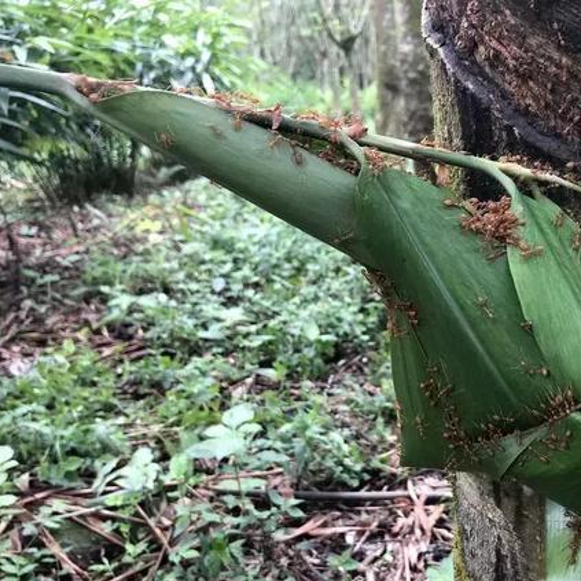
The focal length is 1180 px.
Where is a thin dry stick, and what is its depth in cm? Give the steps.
Location: (341, 496)
Endpoints: (212, 491), (451, 496)
Apparent span = sqrt((451 - 212)^2 + (496 - 491)^2) = 239 px
True span: about 45.0 cm
Distance from the camera = focal length * true span / apparent span = 1180 * 45.0 / 239 = 222.2 cm
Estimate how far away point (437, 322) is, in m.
1.093
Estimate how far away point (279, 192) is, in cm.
105.9
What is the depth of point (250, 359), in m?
2.843
